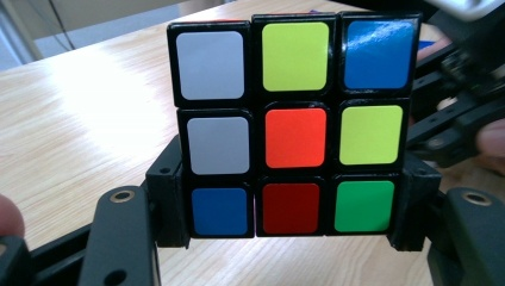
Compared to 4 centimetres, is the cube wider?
No.

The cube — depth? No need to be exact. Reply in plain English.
Roughly 7 centimetres.

